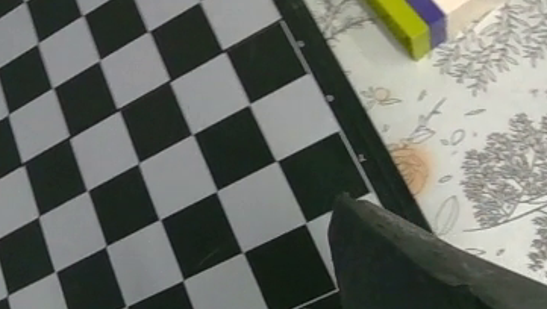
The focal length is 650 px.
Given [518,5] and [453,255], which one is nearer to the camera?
[453,255]

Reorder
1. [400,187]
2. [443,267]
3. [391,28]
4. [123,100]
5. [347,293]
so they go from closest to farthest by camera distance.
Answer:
[443,267], [347,293], [400,187], [391,28], [123,100]

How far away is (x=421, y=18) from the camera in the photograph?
33.2cm

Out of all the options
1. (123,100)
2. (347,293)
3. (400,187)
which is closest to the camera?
(347,293)

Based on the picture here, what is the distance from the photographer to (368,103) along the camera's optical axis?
1.185 feet

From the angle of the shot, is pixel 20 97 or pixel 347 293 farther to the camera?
pixel 20 97

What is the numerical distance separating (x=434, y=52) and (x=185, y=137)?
139 millimetres

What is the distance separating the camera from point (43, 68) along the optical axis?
39.6 centimetres

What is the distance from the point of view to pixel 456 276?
100mm

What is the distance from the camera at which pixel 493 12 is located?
0.36m

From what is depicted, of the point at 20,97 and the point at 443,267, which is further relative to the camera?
the point at 20,97

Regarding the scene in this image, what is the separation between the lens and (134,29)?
385 millimetres

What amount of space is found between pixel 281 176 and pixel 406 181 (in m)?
0.06

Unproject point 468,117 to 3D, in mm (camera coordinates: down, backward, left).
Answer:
(-19, -348, -95)

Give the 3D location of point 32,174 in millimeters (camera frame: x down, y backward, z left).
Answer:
(13, -380, 147)

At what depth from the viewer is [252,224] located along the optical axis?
340 millimetres

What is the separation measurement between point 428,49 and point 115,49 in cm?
17.7

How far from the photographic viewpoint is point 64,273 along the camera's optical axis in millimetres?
360

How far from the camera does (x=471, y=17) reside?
349mm

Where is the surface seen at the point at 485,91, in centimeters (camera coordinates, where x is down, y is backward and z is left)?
(-3.2, -34.8, -10.4)

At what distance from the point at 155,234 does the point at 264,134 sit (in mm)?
80

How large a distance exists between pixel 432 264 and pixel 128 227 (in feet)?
0.90

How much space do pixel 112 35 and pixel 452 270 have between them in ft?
1.06
